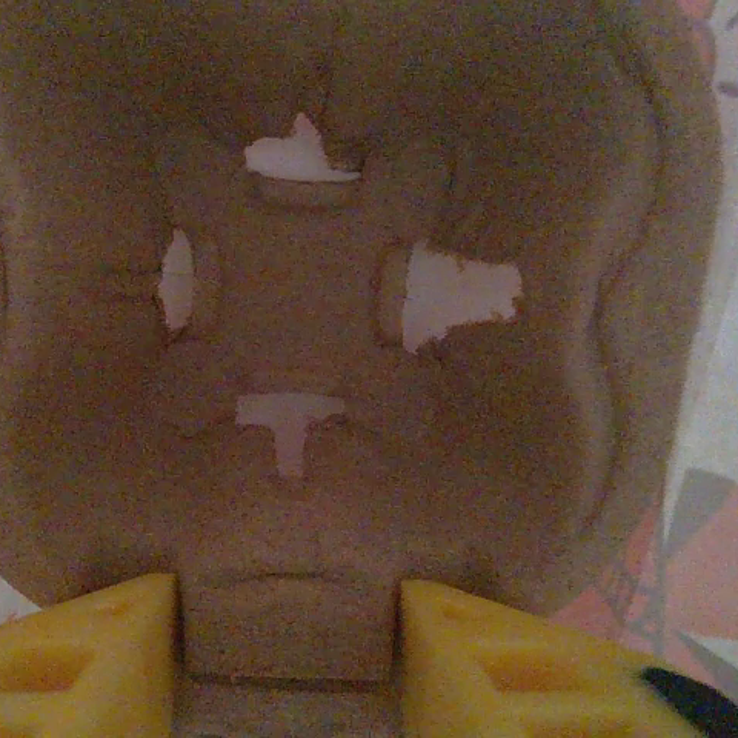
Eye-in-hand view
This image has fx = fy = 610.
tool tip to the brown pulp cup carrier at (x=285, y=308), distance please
2.0 in.
